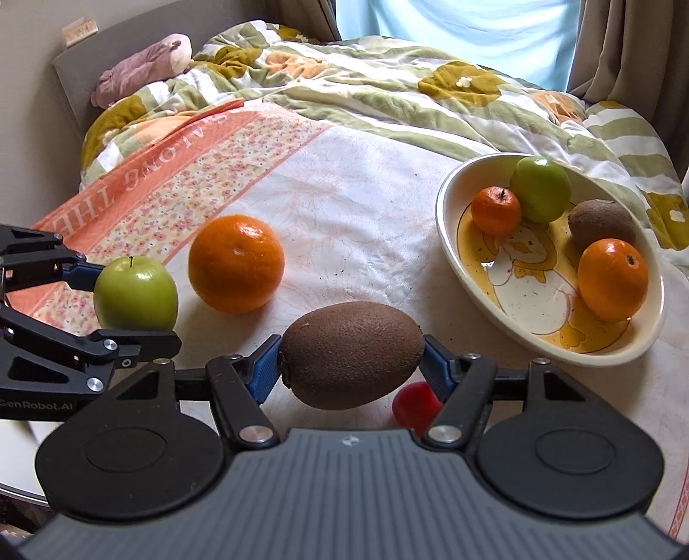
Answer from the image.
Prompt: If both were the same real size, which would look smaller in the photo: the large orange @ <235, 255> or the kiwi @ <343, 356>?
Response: The large orange.

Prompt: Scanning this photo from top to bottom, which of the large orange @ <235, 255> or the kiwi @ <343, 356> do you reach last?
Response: The kiwi.

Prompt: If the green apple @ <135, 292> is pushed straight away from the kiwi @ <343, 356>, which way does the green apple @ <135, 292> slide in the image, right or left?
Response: Left.

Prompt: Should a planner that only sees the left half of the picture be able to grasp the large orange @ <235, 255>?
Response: Yes.

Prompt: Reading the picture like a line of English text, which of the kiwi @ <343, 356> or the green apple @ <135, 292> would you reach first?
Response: The green apple.

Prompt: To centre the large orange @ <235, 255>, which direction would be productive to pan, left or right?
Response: Left.

